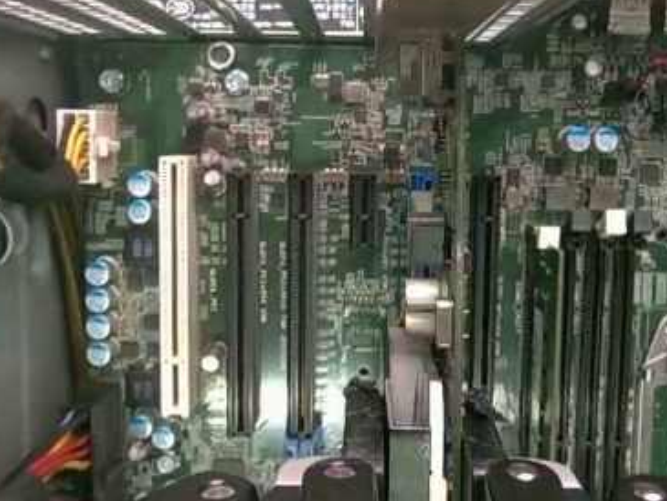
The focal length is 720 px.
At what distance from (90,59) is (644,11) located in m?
0.181

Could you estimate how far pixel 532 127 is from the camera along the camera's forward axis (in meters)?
0.238

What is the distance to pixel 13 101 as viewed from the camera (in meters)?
0.213

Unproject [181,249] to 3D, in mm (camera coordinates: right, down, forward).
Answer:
(-49, -1, 237)

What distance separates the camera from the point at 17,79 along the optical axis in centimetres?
21.5

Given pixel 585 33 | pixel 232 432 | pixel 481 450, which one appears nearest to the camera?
pixel 481 450

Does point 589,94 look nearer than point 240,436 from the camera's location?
Yes

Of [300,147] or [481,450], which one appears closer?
[481,450]

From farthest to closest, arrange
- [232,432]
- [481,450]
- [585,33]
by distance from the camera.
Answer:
[232,432] → [585,33] → [481,450]

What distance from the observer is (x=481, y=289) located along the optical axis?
24.3cm

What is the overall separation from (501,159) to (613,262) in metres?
0.052

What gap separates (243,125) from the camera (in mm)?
243

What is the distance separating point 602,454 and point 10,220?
20.8 cm

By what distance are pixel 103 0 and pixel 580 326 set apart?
0.592 feet

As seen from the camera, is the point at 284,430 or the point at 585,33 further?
the point at 284,430

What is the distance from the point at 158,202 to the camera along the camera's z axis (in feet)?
0.806

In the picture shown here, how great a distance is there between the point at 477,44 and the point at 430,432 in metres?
0.142

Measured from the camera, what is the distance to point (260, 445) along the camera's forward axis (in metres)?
0.259

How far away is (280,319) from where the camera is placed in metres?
0.251

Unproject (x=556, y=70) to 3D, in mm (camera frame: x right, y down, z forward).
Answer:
(75, -61, 234)

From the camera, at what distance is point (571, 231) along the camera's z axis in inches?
8.80

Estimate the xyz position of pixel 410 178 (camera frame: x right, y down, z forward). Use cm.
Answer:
(2.6, -2.5, 24.2)

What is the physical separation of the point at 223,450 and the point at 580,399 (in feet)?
0.411
